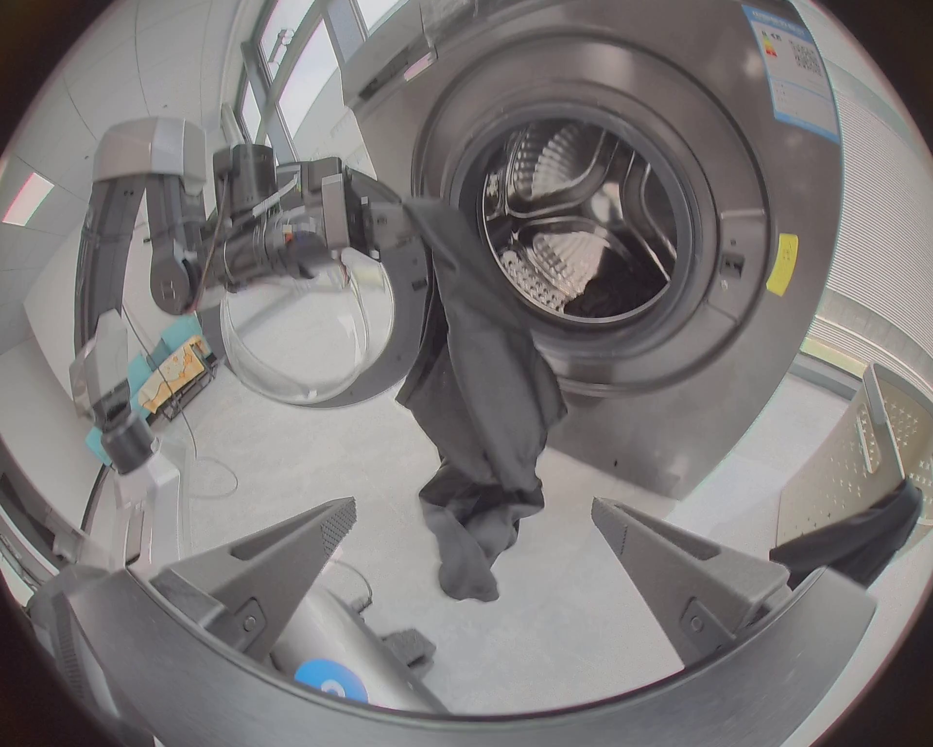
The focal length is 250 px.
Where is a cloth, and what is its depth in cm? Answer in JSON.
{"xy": [481, 390], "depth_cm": 21.1}
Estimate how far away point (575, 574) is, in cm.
36.3
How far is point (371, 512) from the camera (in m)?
0.561
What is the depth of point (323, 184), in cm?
12.4
